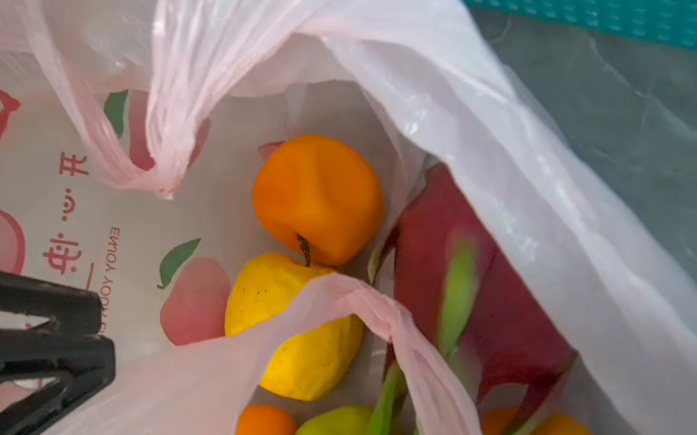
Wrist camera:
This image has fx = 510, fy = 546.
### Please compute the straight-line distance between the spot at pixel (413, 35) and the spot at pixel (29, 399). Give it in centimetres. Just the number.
13.7

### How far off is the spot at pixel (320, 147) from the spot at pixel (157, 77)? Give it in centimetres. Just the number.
13.7

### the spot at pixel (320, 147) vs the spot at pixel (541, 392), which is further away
spot at pixel (320, 147)

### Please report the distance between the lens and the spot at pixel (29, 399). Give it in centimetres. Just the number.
13.0

